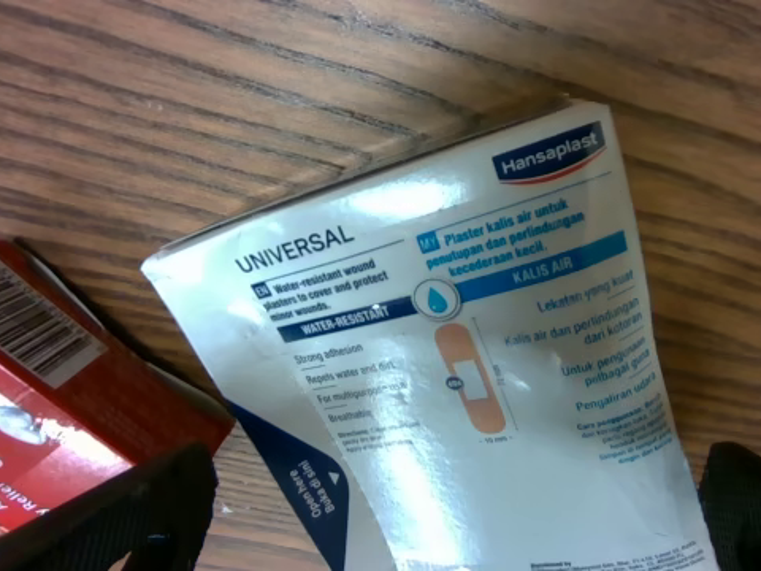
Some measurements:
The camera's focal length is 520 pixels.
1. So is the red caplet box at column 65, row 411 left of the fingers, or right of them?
left
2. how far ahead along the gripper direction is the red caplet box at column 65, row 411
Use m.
0.013 meters
